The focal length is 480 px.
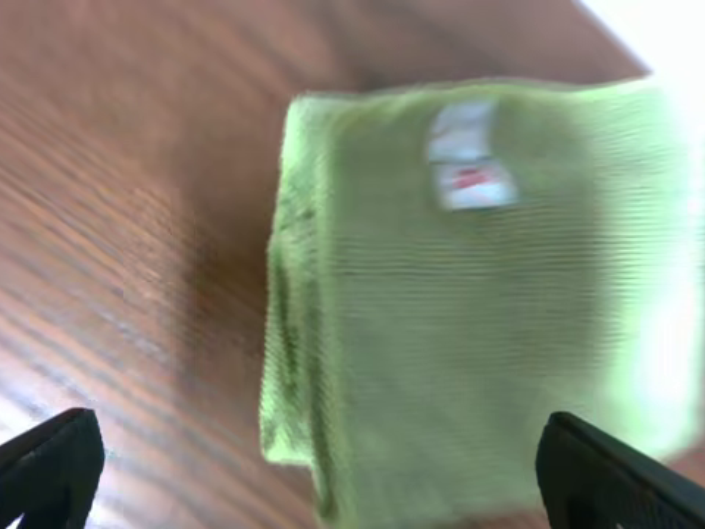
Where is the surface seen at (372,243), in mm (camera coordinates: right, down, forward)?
(6, -7, 166)

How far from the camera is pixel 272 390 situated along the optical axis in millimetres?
170

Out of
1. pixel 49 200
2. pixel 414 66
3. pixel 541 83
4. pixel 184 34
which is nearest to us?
pixel 49 200

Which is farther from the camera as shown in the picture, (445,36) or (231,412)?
(445,36)

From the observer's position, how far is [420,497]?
6.56 inches

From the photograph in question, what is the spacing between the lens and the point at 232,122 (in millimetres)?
184

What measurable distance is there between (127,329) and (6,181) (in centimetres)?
6.6

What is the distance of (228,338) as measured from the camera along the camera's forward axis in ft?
0.58

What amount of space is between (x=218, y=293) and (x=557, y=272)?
0.13 metres

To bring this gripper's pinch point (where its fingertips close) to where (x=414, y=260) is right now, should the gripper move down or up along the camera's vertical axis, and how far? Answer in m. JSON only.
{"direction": "up", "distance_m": 0.035}

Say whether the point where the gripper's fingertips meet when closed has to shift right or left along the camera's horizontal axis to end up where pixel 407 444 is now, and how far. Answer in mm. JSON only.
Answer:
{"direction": "right", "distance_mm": 27}

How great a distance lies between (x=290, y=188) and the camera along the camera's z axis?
169 mm

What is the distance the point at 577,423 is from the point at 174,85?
17.0 centimetres

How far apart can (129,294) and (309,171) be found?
78mm

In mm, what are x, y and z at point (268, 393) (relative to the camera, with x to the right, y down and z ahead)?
(-31, 47, 172)

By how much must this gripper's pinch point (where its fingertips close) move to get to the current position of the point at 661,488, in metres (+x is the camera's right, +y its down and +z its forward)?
(0.050, -0.004, -0.027)

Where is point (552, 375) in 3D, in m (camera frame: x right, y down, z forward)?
(0.075, 0.042, 0.186)

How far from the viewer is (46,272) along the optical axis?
6.17 inches

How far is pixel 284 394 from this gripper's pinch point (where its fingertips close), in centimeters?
7.3

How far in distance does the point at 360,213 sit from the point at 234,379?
77 mm

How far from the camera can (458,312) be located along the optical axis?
6.93 inches

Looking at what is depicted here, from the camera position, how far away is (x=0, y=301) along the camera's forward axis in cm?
15.1

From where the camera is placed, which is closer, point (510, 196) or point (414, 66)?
point (510, 196)

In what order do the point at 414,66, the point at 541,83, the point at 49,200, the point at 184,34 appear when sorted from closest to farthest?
the point at 49,200, the point at 184,34, the point at 414,66, the point at 541,83

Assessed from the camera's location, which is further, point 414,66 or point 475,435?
point 414,66

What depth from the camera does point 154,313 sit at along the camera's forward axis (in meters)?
0.17

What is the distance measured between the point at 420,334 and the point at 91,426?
4.35 inches
